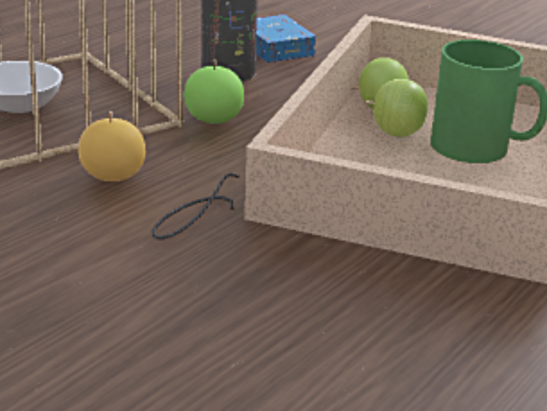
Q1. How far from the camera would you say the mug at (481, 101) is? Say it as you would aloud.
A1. one thousand fifty-two millimetres

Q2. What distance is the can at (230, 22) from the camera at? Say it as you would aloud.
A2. one thousand two hundred six millimetres

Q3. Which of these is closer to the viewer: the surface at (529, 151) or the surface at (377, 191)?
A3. the surface at (377, 191)

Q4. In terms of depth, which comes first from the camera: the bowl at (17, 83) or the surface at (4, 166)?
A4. the surface at (4, 166)

